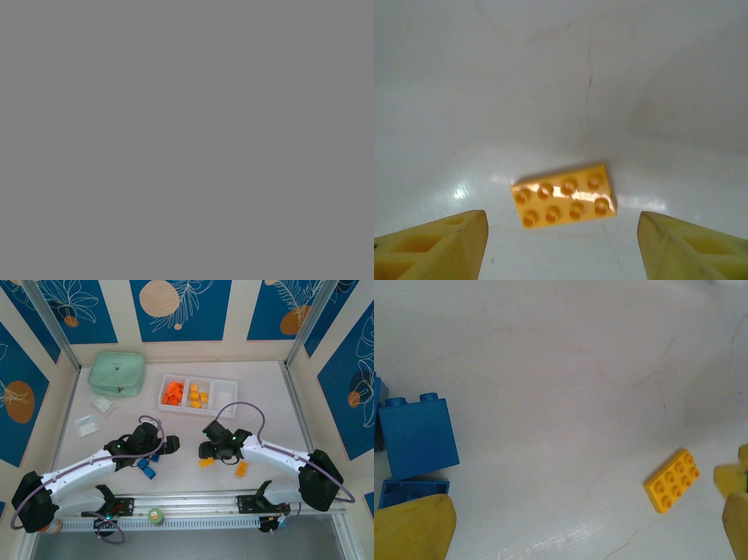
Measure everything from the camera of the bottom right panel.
TCP to the flat yellow lego seen at (673, 480) along tool axis	13.3cm
the flat yellow lego seen at (673, 480) offset left or right	Right by 8.3cm
